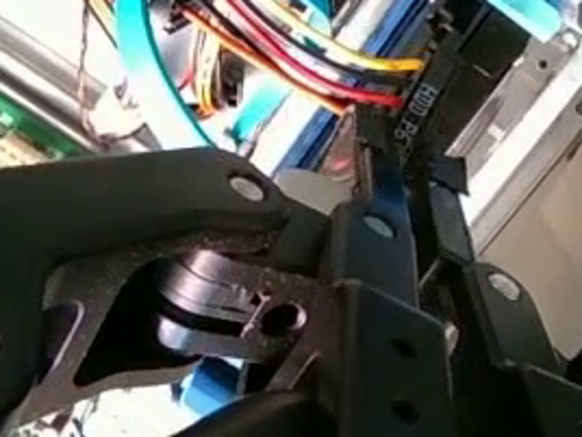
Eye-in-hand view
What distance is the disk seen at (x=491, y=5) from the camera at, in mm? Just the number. 166
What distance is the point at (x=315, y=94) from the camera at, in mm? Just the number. 171
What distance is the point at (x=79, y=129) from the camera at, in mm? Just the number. 332
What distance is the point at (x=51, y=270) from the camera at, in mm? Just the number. 84
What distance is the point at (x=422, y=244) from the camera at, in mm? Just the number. 135
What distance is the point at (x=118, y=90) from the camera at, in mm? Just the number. 312
